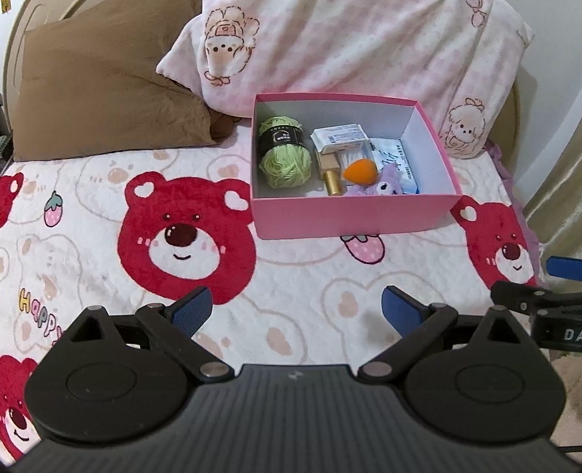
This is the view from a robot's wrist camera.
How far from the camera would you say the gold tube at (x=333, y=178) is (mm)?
Somewhere near 426 mm.
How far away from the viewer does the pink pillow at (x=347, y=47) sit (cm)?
37 cm or so.
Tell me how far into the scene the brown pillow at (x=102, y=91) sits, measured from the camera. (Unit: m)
Depth: 0.38 m.
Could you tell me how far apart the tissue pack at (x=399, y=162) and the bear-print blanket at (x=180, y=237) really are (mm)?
Approximately 389 mm.
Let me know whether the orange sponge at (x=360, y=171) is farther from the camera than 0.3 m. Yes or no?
Yes
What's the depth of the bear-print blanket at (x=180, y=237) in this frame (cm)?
Maybe 39 cm.
